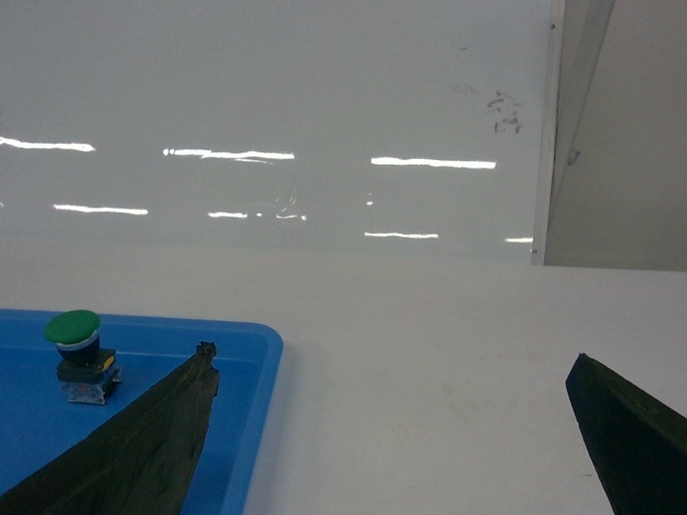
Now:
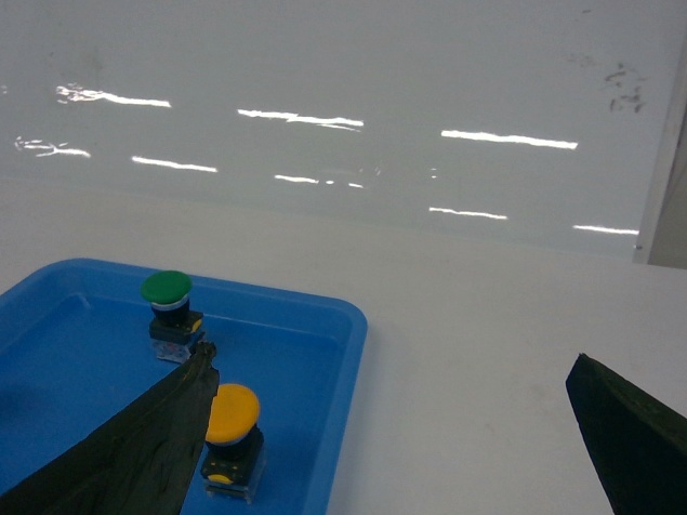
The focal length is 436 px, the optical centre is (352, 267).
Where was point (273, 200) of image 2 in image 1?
[192, 235]
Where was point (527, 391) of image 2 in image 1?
[437, 390]
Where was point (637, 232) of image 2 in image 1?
[531, 238]
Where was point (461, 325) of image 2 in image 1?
[376, 337]
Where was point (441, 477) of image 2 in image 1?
[358, 480]
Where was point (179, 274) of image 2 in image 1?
[85, 312]
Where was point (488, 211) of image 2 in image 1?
[399, 231]
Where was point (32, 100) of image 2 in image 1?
out of view
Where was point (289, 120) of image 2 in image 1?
[203, 157]
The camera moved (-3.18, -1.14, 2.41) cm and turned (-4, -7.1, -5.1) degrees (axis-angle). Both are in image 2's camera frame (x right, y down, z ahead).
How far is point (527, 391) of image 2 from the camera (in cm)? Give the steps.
Same point in image 1: (437, 390)
Lens distortion: small
Corrected for the turn = (437, 390) rotated by (4, 7.1, 5.1) degrees = (482, 370)
Parallax in x = 482 - 527 = -45 px
Pixels from centre = 482 - 352 = 130 px
Depth = (focal length * move right - pixels from centre * move ahead) / parallax = (436 * (-3.18) - 130 * 2.41) / (-45) = (-1386.48 - 313.3) / (-45) = -1699.78 / (-45) = 37.8 cm
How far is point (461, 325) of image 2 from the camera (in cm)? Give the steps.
Same point in image 1: (376, 337)
Lens distortion: small
Corrected for the turn = (376, 337) rotated by (4, 7.1, 5.1) degrees = (425, 311)
Parallax in x = 425 - 461 = -36 px
Pixels from centre = 425 - 352 = 73 px
Depth = (focal length * move right - pixels from centre * move ahead) / parallax = (436 * (-3.18) - 73 * 2.41) / (-36) = (-1386.48 - 175.93) / (-36) = -1562.41 / (-36) = 43.4 cm
